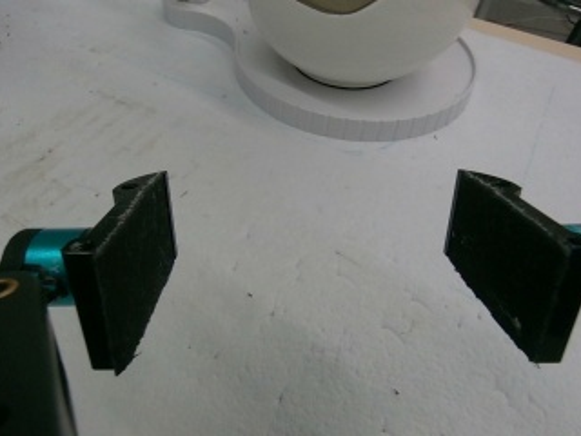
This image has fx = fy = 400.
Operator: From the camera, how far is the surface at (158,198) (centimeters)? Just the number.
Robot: 10.2
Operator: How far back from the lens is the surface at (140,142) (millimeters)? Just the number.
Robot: 226
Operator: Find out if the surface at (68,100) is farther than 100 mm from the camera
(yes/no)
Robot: Yes.
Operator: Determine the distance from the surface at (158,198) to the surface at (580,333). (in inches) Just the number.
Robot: 6.9
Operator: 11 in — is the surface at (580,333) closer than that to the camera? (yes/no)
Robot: Yes.
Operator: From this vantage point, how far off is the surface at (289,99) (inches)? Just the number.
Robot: 9.4
